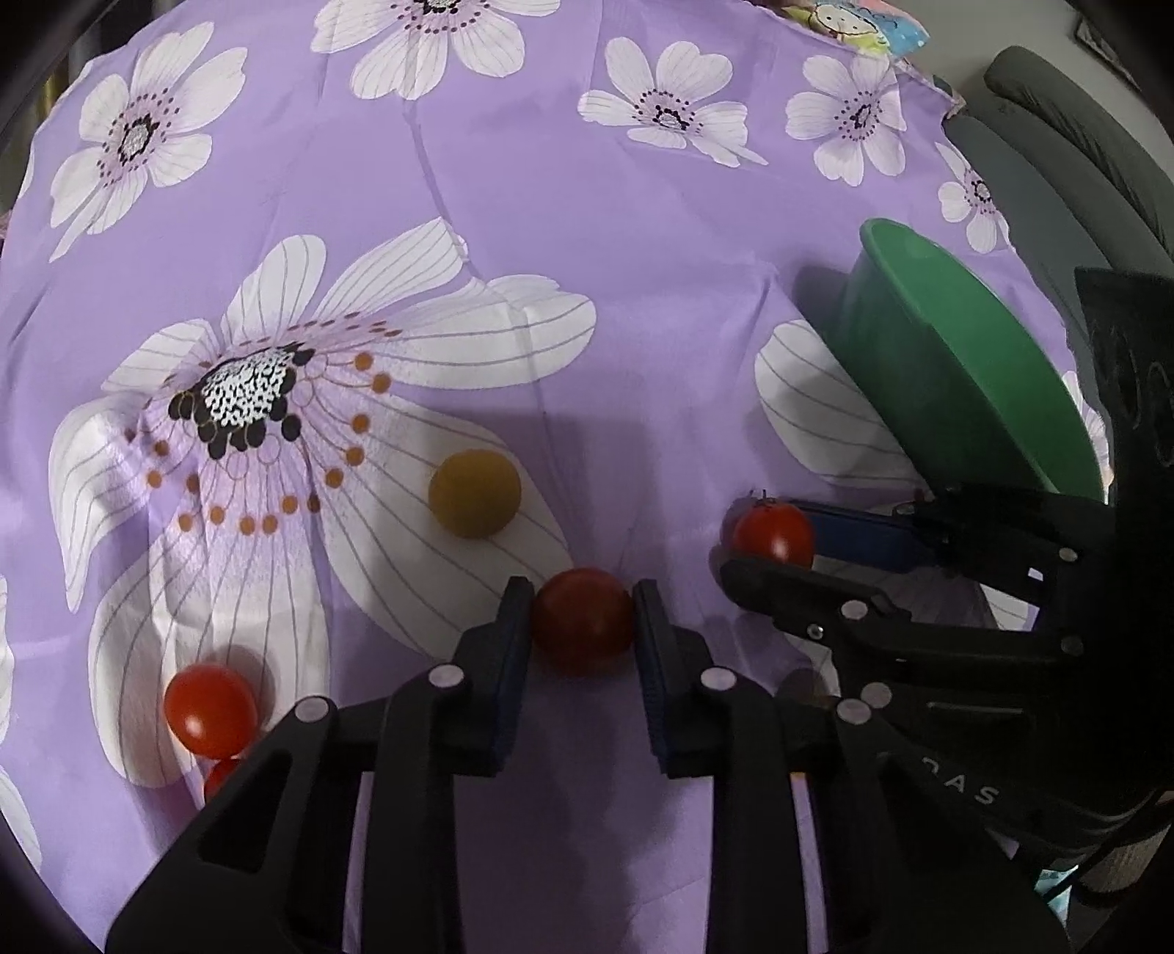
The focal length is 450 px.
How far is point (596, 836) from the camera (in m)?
0.093
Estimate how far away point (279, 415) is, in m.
0.111
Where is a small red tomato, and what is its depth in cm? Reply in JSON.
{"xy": [776, 531], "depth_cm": 12.8}
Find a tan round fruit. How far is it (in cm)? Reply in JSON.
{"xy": [475, 492], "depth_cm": 12.0}
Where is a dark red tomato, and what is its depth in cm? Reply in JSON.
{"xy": [585, 614], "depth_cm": 10.4}
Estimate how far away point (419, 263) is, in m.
0.178
